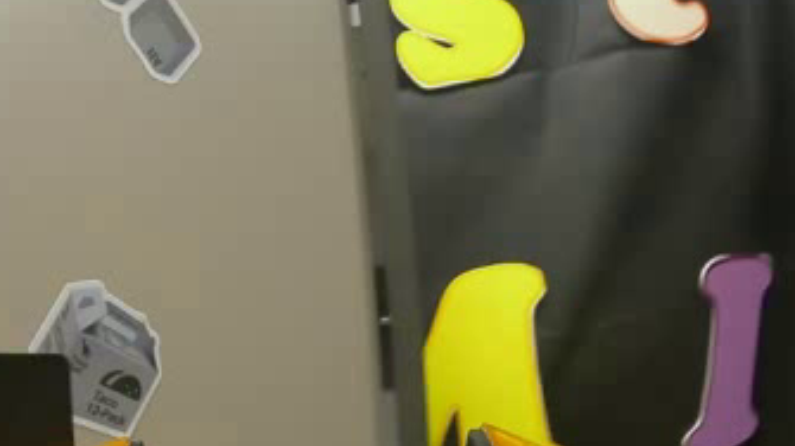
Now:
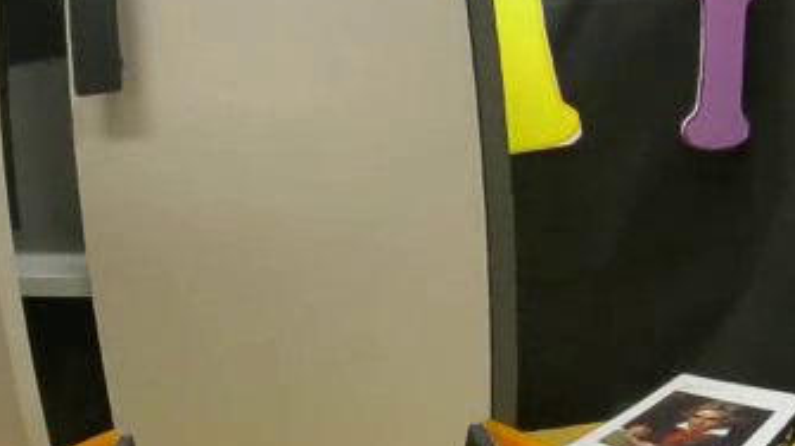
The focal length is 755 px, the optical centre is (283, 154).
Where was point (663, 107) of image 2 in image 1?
[662, 426]
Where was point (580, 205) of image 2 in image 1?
out of view
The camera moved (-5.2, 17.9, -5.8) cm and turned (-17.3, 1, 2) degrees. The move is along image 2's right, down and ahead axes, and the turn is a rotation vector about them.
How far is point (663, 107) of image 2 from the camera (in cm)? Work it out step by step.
In image 1: (662, 426)
Lens distortion: too large to triangulate
Depth by eye ≈ 90.7 cm
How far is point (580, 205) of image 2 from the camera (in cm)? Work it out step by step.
In image 1: out of view, so can't triangulate
Depth by eye ≈ 90.3 cm
